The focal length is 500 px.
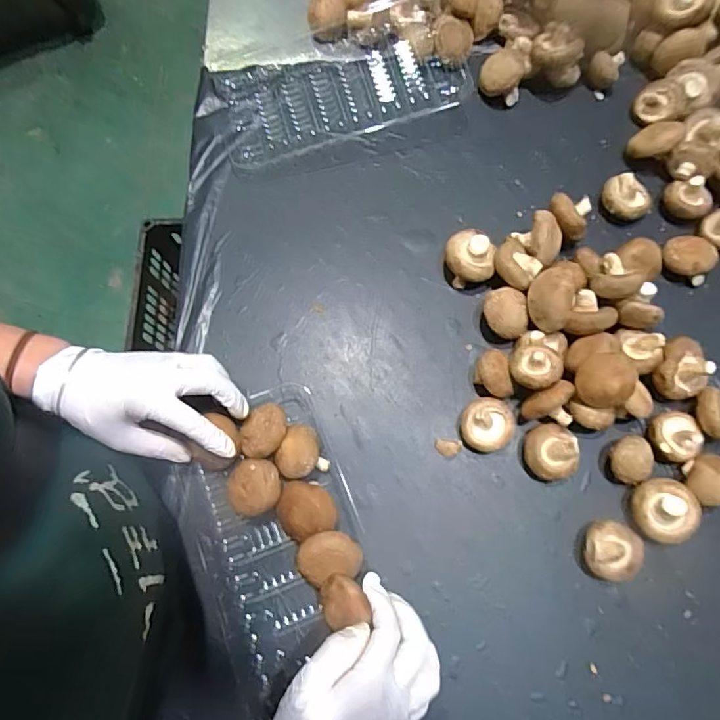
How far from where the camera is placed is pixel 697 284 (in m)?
0.46

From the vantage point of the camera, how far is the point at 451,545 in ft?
1.32

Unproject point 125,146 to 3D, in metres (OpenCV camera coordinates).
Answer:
(-0.708, -0.644, 1.503)

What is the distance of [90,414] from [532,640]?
1.218 ft

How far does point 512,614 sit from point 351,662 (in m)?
0.14

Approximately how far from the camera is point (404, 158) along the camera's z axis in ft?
1.65

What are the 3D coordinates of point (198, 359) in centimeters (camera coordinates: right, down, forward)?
(-12.7, 0.0, 39.1)

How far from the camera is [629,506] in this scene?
1.321 feet

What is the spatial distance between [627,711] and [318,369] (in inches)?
13.77

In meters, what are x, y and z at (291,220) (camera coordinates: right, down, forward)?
(-0.066, -0.135, 0.483)

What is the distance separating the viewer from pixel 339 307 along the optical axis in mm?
454

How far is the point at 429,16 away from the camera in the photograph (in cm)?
50.2

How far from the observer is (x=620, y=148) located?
0.51 m

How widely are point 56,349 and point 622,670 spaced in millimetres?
487

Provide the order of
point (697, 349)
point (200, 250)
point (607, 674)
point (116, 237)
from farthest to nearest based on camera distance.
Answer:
point (116, 237) → point (200, 250) → point (697, 349) → point (607, 674)

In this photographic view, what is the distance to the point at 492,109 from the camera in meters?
0.51

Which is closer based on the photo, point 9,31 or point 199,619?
point 199,619

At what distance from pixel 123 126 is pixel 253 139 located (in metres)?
1.28

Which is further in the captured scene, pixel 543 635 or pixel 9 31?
pixel 9 31

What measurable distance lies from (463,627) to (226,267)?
366mm

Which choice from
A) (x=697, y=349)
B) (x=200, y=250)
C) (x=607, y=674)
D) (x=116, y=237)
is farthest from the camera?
(x=116, y=237)

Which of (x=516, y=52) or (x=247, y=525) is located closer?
(x=247, y=525)

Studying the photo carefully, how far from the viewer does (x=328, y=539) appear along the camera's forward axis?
37.0cm
